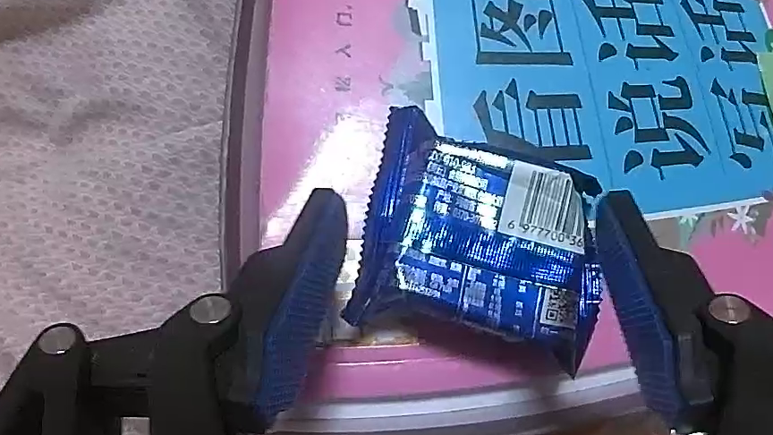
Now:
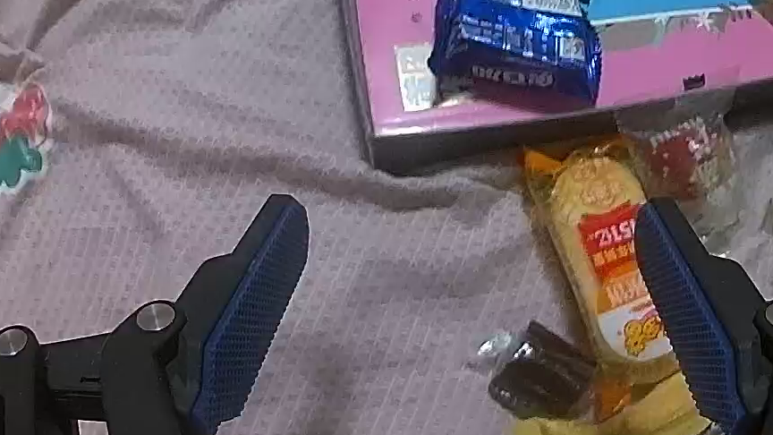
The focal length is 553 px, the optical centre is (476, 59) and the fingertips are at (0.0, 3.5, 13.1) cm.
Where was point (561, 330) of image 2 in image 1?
out of view
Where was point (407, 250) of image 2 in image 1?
out of view
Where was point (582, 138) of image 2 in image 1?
out of view
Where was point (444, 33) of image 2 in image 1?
[374, 255]
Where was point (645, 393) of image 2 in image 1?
out of view
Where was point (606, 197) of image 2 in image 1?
out of view
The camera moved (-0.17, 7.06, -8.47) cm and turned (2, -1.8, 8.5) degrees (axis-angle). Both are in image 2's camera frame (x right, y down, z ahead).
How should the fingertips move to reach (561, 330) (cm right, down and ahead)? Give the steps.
Match in image 1: out of view, so can't triangulate
Estimated depth ~ 17.7 cm
Right of the camera ~ 3.0 cm
Down from the camera ~ 9.6 cm
From the fingertips = (right, down, depth) - fingertips = (3.0, 9.6, 17.7) - (0.0, 3.5, 13.1) = (3.0, 6.1, 4.6) cm
If I closed now, would that point be between the fingertips? no
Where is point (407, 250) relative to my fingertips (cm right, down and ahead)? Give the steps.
Match in image 1: out of view, so can't triangulate
Estimated depth ~ 18.0 cm
Right of the camera ~ -2.4 cm
Down from the camera ~ 6.5 cm
From the fingertips = (right, down, depth) - fingertips = (-2.4, 6.5, 18.0) - (0.0, 3.5, 13.1) = (-2.4, 3.0, 4.9) cm
If I closed now, would that point be between the fingertips? no
